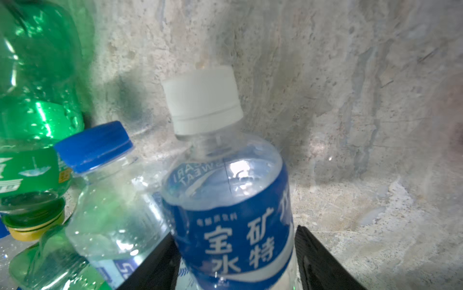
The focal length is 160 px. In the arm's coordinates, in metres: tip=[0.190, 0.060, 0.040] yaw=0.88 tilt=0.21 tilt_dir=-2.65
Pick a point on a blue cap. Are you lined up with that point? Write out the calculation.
Blue cap: pixel (92, 147)
Spot straight below the gripper: (244, 193)
Error right in the picture ≈ -0.079 m
Error up in the picture ≈ 0.046 m
Picture right, in the arm's axes = (cos(yaw), sin(yaw)) = (cos(0.88), sin(0.88)) = (0.637, 0.771)
Picture up, in the arm's axes = (-sin(yaw), cos(yaw)) = (-0.771, 0.637)
Move = error right * picture right + error up * picture up = -0.079 * (0.637, 0.771) + 0.046 * (-0.771, 0.637) = (-0.086, -0.032) m
Target = tip + move = (0.190, 0.060) + (-0.086, -0.032) = (0.104, 0.028) m
Distance to move = sqrt((-0.086)^2 + (-0.032)^2) = 0.092 m
Lined up (within 0.02 m)? 0.092 >= 0.02, so no
